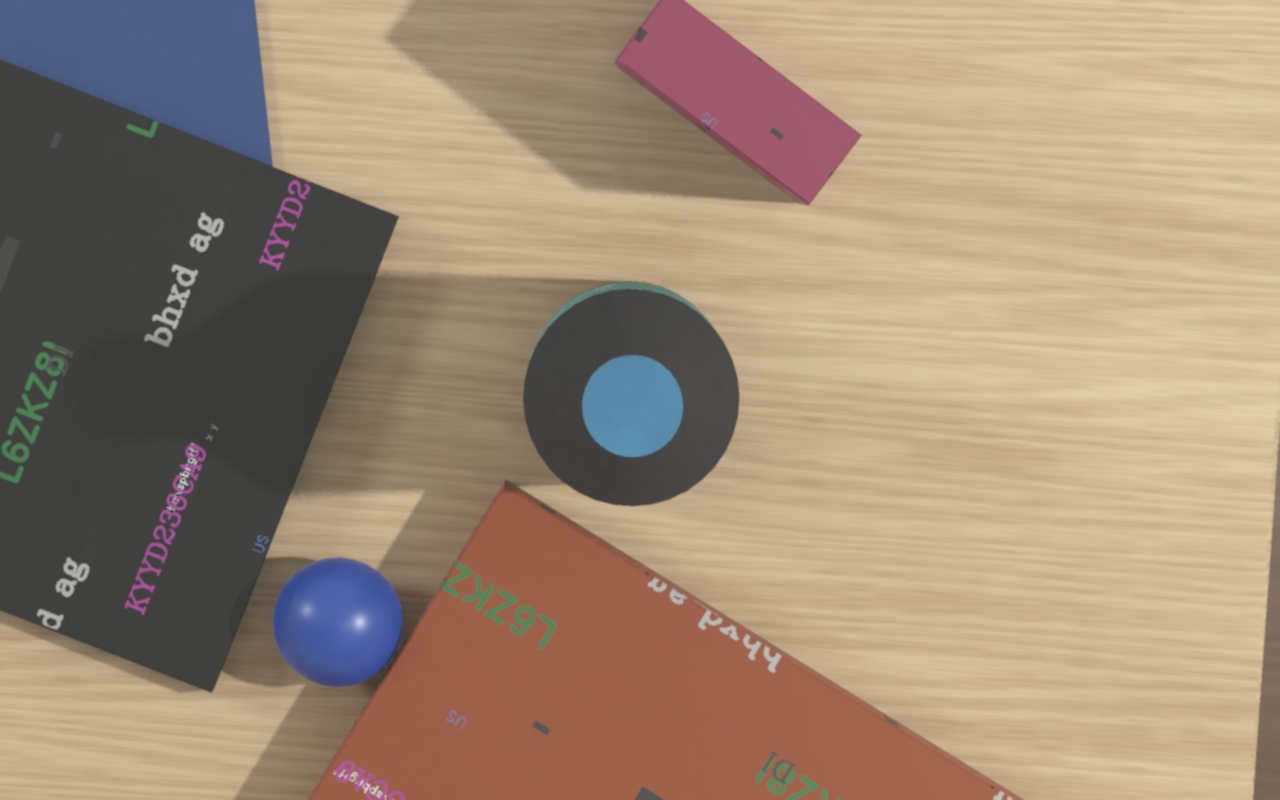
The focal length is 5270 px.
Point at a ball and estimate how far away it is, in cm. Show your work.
Location: (337, 622)
Edges: (273, 622), (402, 622)
Apparent size = 402 - 273 = 129 px
Physical size ≈ 4.2 cm
Distance from the camera = focal length * physical size / apparent size = 5270 * 4.2 / 129 = 171.6 cm
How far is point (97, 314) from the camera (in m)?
1.742
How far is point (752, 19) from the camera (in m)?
1.753
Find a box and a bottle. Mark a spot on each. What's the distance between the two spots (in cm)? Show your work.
Box: at (737, 99), depth ≈ 166.5 cm
Bottle: at (630, 394), depth ≈ 157.0 cm
Gap across the image ≈ 9.9 cm
Depth gap = 166.5 - 157.0 = 9.5 cm
Straight-line distance = sqrt(gap across the image^2 + depth gap^2) = sqrt(9.9^2 + 9.5^2) = 13.7 cm
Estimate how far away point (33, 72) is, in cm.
174.9
